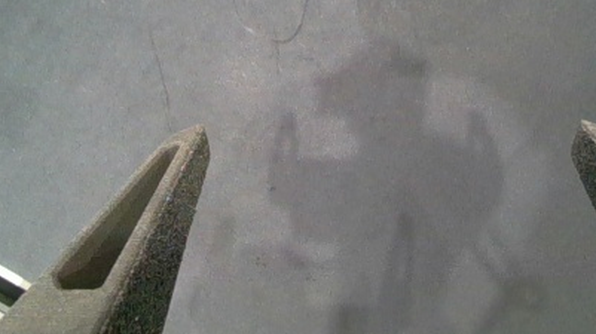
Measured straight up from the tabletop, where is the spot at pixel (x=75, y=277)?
Approx. 19.4 centimeters.
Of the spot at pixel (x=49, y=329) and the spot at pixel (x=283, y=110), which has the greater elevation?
The spot at pixel (x=49, y=329).
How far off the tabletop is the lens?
Approx. 26.6 centimeters.
